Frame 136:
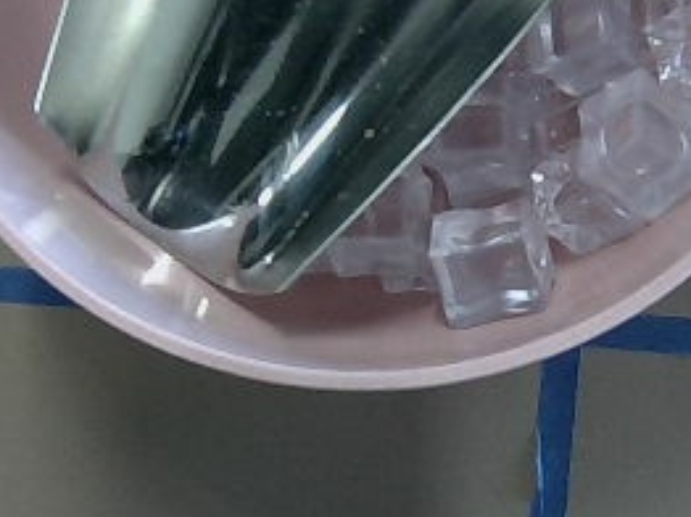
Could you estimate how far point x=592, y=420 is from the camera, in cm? 32.3 cm.
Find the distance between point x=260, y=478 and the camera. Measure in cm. 33.7 cm.
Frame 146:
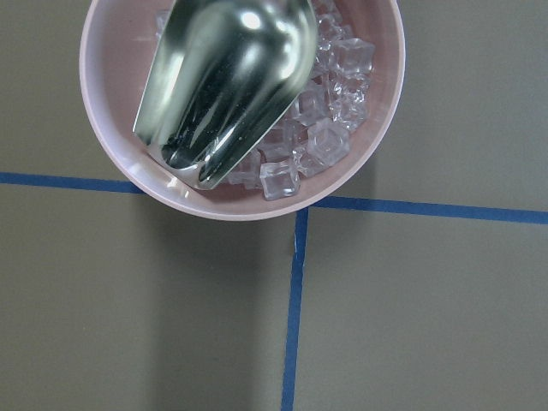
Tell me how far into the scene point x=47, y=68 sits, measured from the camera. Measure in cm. 35.3 cm.
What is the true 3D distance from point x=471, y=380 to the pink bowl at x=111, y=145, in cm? 32.7 cm.
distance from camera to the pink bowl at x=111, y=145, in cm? 25.2 cm.
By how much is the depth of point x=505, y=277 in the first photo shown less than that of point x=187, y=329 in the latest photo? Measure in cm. 5.5 cm.
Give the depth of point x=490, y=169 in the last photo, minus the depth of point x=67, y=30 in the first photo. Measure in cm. 4.9 cm.
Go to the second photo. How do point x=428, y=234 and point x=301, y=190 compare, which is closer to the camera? Point x=301, y=190.
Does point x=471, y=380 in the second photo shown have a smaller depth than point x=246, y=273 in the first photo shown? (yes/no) No.
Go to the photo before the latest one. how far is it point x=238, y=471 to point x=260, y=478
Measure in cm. 0.6 cm.
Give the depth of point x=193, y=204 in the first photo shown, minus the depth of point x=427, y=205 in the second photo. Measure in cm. -4.8 cm.
